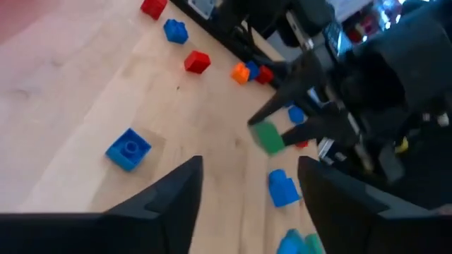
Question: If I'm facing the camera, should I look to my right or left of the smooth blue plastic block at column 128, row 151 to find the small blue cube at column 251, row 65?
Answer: left

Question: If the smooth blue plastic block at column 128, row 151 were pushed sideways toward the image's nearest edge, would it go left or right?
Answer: left

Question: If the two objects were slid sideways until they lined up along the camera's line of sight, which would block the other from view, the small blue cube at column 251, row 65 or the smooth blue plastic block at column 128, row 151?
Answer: the smooth blue plastic block

